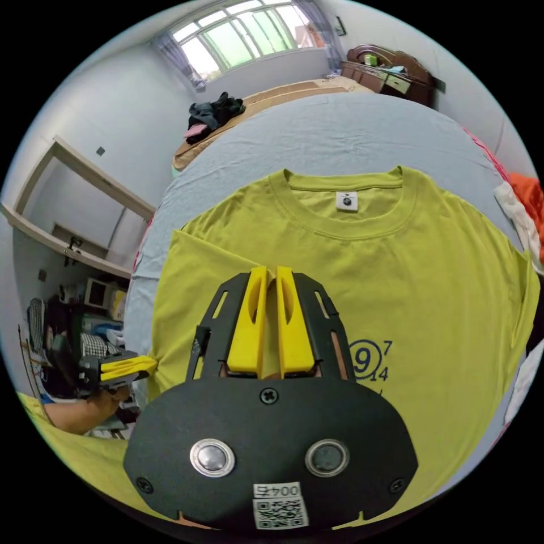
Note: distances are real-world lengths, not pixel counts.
Prompt: how far between point column 314, row 261 and point column 228, row 140
Response: ~63.1 centimetres

Prompt: how far apart point column 169, row 347 and point column 396, row 378
Response: ~42.1 centimetres

Prompt: Give me the depth of point column 314, row 261.
Response: ~24.1 centimetres

